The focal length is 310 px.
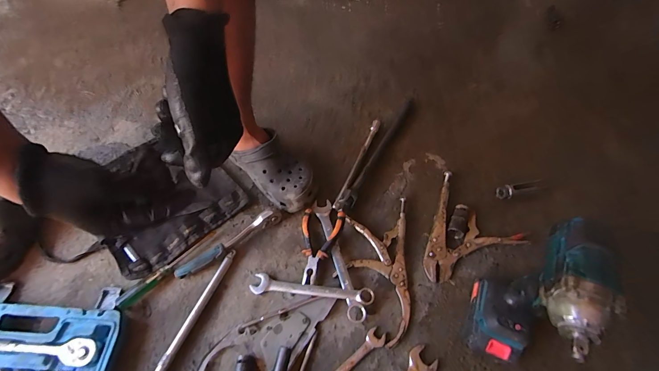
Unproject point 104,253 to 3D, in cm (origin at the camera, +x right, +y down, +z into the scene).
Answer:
(-39.9, 12.1, 54.7)

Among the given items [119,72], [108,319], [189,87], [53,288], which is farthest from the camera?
[119,72]

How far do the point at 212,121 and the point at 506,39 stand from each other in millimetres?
1210

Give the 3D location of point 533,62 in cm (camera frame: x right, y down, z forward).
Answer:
(61.9, -37.4, 93.7)

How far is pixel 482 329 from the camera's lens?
445 mm

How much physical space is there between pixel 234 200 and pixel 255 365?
0.933 ft

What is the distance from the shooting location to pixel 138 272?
51.7 cm

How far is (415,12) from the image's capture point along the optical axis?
1.073 meters

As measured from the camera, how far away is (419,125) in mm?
726

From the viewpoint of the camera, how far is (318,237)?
0.571 meters

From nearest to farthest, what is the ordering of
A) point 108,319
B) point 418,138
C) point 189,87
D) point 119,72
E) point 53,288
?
point 189,87 < point 108,319 < point 53,288 < point 418,138 < point 119,72

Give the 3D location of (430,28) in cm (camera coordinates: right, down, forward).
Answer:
(33.9, -53.1, 104.2)

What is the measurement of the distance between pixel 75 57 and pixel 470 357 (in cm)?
113.8

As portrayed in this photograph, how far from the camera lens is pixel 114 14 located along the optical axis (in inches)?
38.97

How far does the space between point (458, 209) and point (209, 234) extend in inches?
18.28

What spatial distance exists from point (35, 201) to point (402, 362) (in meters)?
0.481

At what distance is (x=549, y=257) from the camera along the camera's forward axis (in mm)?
351

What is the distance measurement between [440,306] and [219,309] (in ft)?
1.198

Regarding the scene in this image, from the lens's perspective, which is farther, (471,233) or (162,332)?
(471,233)

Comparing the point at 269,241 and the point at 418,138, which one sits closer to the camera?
the point at 269,241

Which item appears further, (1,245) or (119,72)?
(119,72)

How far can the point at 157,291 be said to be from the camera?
51.4 centimetres

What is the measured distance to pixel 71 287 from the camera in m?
0.515
